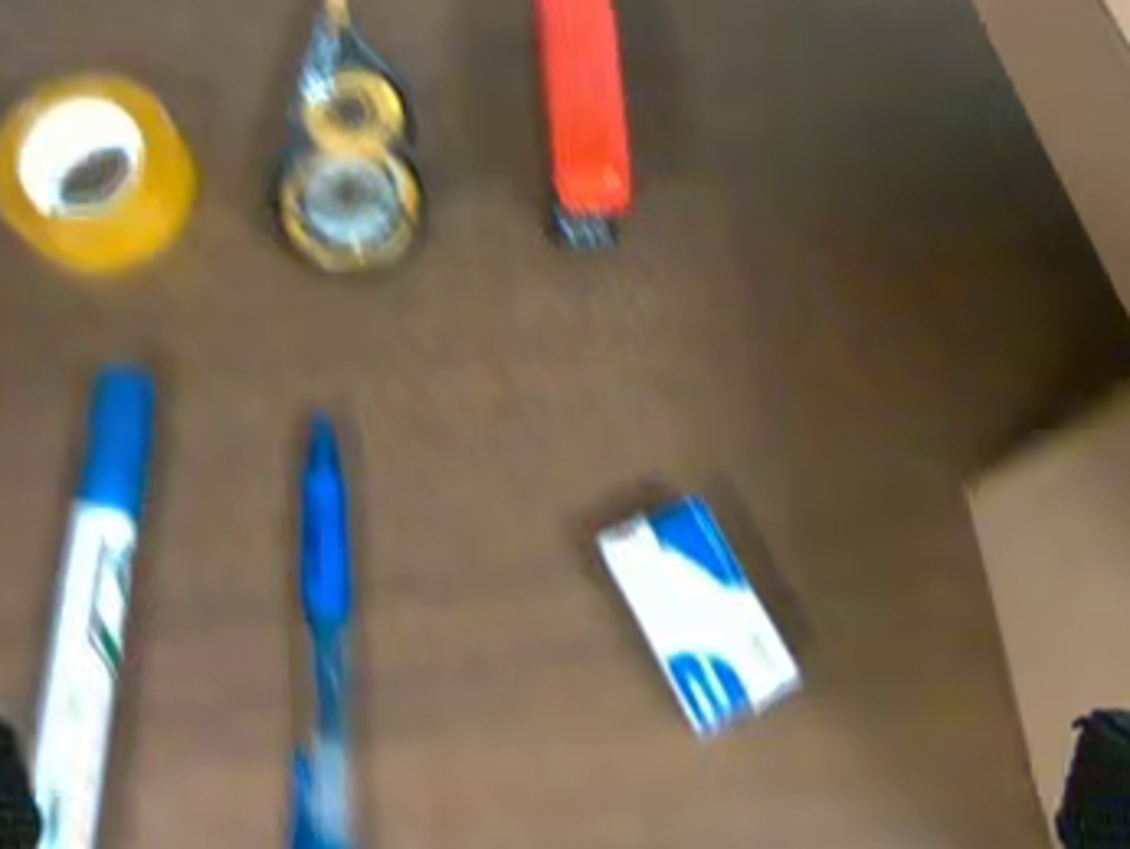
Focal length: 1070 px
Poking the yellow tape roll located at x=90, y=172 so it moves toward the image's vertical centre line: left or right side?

Left.

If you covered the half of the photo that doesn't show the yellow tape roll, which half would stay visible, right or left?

Left.

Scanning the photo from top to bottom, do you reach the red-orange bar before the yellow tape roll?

Yes.

